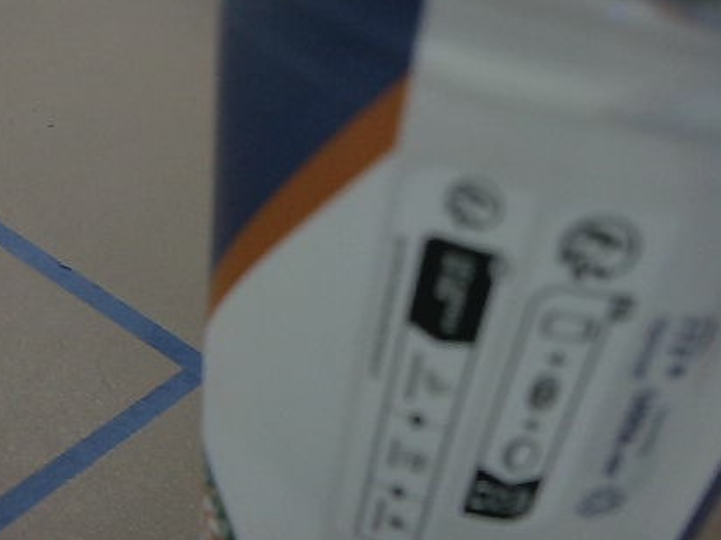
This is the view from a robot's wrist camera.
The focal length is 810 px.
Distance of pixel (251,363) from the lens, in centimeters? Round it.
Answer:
10 centimeters
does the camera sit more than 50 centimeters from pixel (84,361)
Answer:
no
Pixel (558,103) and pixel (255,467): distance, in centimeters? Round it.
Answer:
6 centimeters
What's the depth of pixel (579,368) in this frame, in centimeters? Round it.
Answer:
9 centimeters
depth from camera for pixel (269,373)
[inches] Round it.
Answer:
4 inches
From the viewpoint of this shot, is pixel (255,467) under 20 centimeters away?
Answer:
yes
